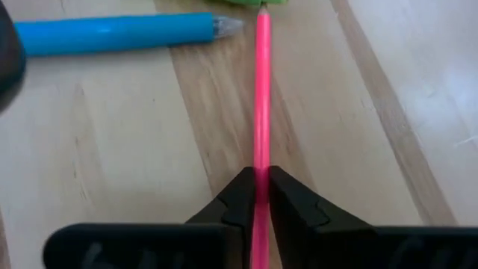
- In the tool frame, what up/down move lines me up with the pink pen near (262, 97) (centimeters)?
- 3.5 cm up
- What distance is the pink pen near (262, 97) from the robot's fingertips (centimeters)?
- Approximately 3.7 cm
